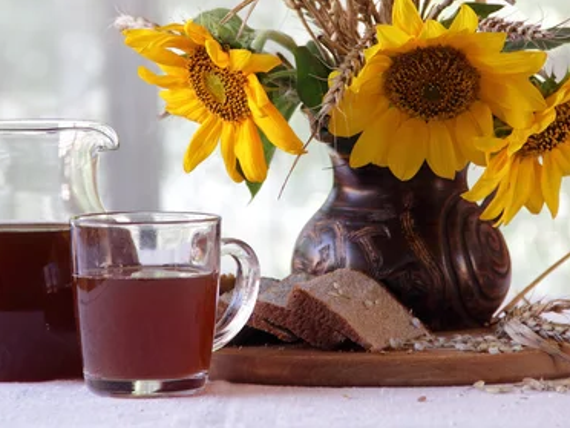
* **the glass mug measured width:** 115 mm
* **range the round wooden board at (x=397, y=365) to the dark rye bread slice at (x=354, y=310):** 55 mm
* **nearer item, the glass mug vs the clay vase at (x=409, y=241):** the glass mug
